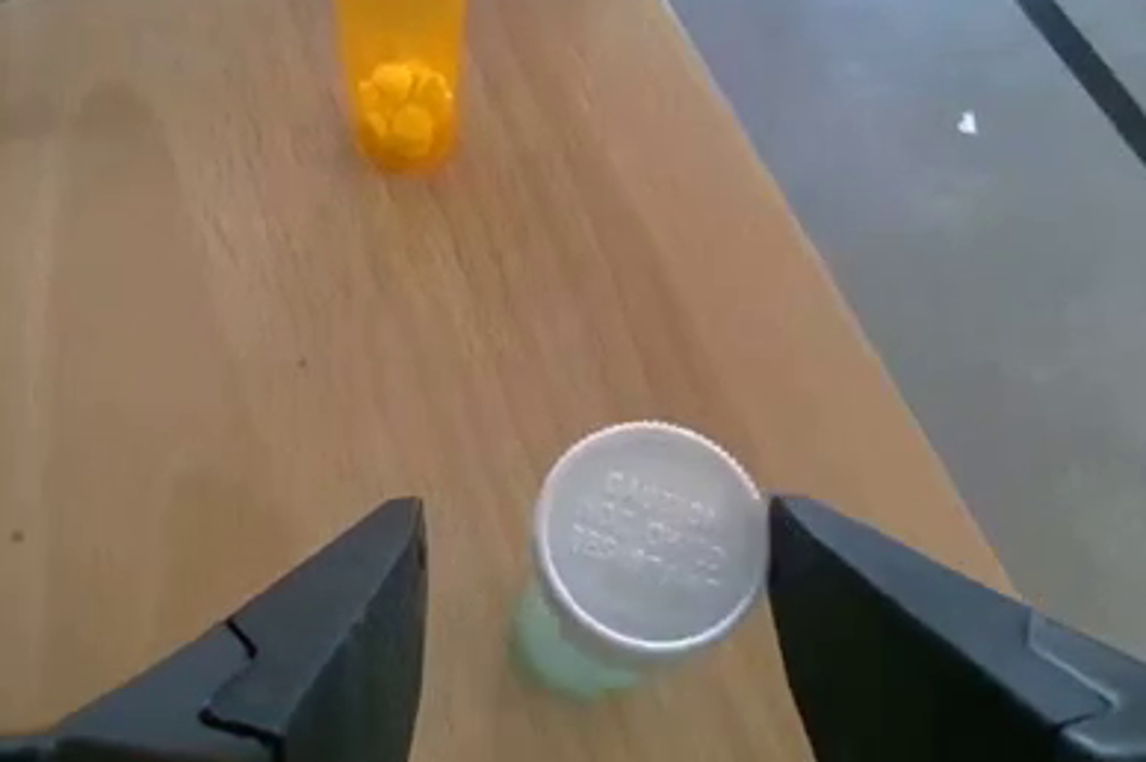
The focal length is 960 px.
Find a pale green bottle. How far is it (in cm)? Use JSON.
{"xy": [636, 556], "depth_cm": 10.3}
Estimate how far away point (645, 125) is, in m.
0.21
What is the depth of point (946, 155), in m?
1.48
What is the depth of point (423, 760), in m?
0.15
